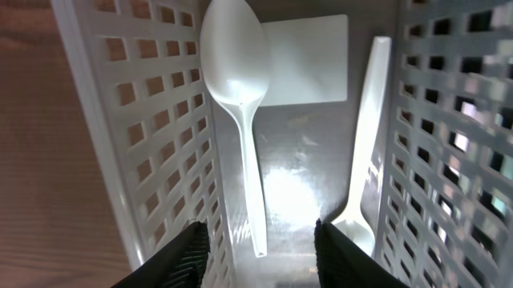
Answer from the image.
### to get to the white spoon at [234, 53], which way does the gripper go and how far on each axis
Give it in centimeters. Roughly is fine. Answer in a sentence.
The three-part move needed to put the fingertips on the white spoon at [234, 53] is 1 cm to the left, 5 cm up and 8 cm forward.

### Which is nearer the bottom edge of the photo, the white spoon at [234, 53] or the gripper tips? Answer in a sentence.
The gripper tips are closer to the bottom edge than the white spoon at [234, 53].

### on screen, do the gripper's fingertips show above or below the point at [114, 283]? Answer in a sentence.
In the photo, the gripper's fingertips are above the point at [114, 283].

